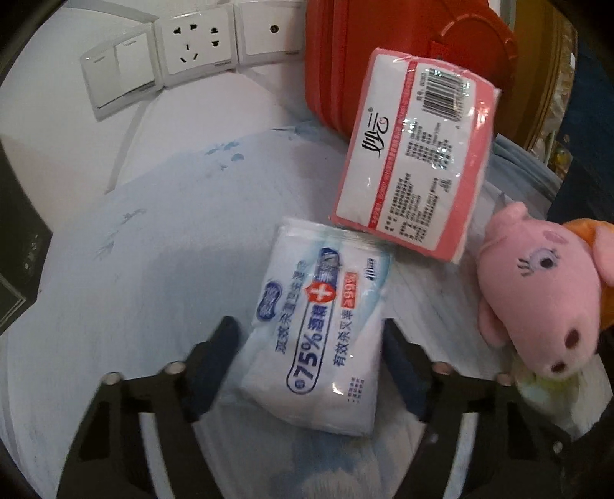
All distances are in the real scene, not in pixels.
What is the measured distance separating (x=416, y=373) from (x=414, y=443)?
5.6 cm

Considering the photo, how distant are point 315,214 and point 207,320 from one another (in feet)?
0.341

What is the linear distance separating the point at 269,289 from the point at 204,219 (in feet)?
0.303

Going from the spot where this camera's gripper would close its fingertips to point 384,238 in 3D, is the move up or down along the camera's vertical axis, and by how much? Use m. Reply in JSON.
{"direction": "up", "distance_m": 0.046}

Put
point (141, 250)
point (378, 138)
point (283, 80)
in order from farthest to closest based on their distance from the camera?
point (283, 80)
point (141, 250)
point (378, 138)

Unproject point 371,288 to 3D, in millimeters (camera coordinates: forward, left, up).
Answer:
(116, -33, -15)

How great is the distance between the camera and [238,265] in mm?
145

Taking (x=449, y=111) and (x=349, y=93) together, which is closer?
(x=449, y=111)

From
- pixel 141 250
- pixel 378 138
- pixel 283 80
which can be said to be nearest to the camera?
pixel 378 138

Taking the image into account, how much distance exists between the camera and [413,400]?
2.66 inches

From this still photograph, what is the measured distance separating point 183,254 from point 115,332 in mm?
75

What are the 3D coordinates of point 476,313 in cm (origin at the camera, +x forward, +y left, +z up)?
(12.2, -11.1, -3.6)

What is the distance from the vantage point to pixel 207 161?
0.224 m

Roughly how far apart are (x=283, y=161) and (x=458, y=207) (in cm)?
16.7

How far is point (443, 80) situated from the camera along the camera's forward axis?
0.080 m

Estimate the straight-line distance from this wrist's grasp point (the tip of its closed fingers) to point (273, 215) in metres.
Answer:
0.082

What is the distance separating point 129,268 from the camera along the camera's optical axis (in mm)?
142

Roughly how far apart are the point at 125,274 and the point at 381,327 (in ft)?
0.578

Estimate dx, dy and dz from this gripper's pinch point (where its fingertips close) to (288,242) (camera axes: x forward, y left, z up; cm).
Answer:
(0.2, 1.0, 4.4)

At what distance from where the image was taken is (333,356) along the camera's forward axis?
95mm

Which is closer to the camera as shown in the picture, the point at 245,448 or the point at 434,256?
the point at 245,448

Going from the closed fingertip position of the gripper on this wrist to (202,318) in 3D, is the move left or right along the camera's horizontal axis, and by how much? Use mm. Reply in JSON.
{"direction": "left", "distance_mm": 59}

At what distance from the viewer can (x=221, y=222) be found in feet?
0.550

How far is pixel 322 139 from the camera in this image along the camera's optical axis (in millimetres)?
246

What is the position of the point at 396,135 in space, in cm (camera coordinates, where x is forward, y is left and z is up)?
(10.1, -4.6, 6.3)

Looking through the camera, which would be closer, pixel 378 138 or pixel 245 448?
pixel 245 448

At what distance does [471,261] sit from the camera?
0.146 metres
